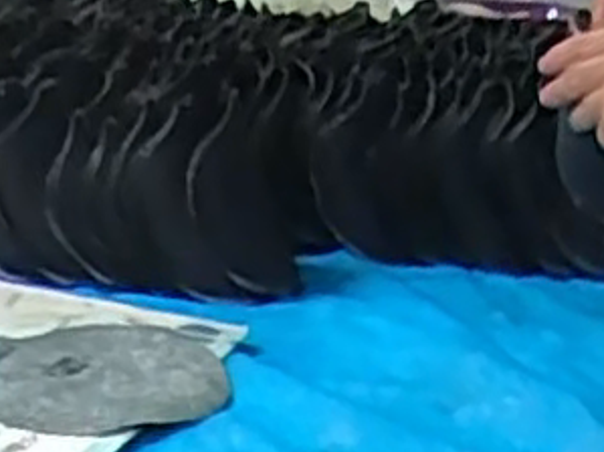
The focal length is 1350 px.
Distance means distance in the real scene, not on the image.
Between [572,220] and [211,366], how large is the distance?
0.379m

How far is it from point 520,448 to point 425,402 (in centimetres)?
6.5

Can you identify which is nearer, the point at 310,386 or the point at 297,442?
the point at 297,442

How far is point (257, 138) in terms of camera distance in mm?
1016

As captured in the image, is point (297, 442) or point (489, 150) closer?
point (297, 442)

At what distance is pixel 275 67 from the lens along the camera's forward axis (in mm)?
1147

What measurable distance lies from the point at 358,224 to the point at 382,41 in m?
0.288

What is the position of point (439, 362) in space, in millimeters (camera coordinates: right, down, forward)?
(85, 85, 857)

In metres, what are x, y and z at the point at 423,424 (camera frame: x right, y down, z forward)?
(0.067, 0.111, 0.768)

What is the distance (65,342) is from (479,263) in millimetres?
379

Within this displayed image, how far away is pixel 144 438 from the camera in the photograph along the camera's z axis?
707 millimetres

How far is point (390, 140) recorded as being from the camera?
107.0 cm

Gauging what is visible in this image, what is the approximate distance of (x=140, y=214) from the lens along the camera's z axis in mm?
911

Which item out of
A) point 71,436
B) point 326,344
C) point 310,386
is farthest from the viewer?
point 326,344

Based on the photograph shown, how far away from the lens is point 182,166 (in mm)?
920

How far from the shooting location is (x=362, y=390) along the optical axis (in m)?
0.803

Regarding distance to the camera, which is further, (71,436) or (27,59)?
(27,59)

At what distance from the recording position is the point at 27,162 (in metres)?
0.927

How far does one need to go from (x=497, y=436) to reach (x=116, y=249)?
0.294 metres

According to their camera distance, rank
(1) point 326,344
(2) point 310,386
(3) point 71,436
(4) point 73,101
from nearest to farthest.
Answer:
(3) point 71,436, (2) point 310,386, (1) point 326,344, (4) point 73,101

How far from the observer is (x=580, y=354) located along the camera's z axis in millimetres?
896

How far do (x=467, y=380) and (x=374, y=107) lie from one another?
315mm

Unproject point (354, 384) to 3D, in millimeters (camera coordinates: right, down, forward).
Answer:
(31, 94, 810)
